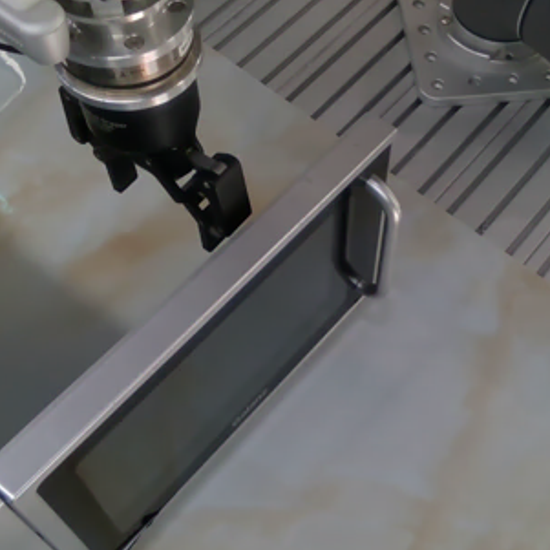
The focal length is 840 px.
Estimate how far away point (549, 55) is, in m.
0.92
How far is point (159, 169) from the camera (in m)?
0.56
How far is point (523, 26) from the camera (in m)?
0.93
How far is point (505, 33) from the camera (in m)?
0.98
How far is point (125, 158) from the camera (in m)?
0.64
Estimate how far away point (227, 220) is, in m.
0.57
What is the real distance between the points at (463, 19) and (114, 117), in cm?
61.0
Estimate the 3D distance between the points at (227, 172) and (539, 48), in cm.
51.8
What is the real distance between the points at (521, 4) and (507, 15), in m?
0.03
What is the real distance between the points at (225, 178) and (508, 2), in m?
0.52
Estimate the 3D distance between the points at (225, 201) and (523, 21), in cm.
51.2
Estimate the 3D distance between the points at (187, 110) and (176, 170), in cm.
4.9
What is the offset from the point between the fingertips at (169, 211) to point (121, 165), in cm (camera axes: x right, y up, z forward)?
-3.5, 3.4, -0.8
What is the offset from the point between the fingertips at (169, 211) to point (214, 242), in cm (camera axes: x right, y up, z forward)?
3.9, -2.6, -3.1
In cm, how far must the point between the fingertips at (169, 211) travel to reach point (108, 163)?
5.7
